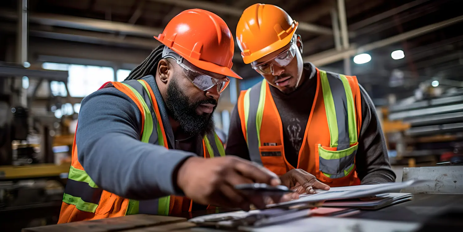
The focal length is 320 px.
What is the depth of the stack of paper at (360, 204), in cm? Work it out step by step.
Edges: (322, 206), (412, 195)
Real size ≈ 29.8 cm
Size in the image = √((412 - 322)² + (206 - 195)²) = 91 px
Depth = focal length × real size / size in the image = 320 × 29.8 / 91 = 104.8 cm
